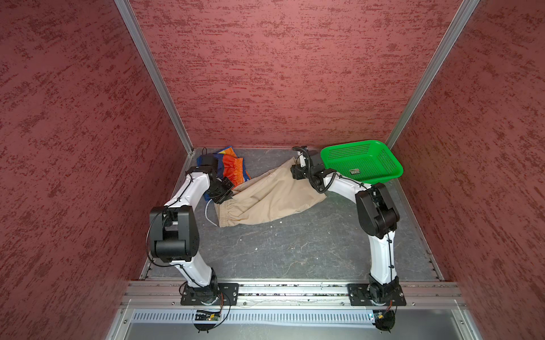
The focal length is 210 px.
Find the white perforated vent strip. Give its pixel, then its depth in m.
(253, 318), 0.713 m
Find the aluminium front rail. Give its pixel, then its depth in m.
(449, 294), 0.776 m
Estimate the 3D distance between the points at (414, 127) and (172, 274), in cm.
128.0
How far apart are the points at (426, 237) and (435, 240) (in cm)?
5.2
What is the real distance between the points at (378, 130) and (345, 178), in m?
0.648
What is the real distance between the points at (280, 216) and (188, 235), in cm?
52.0
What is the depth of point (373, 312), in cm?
72.8
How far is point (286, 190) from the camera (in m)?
1.034
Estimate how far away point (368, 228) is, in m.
0.554
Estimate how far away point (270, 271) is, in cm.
81.1
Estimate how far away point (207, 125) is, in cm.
114.2
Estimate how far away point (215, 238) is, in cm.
89.4
